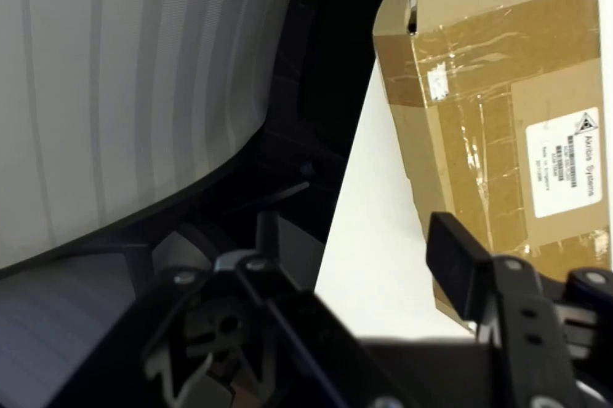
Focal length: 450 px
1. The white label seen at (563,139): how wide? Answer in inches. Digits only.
2.0
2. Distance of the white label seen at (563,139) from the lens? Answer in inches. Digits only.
12.9
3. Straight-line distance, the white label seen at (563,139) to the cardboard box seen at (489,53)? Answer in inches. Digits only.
3.5
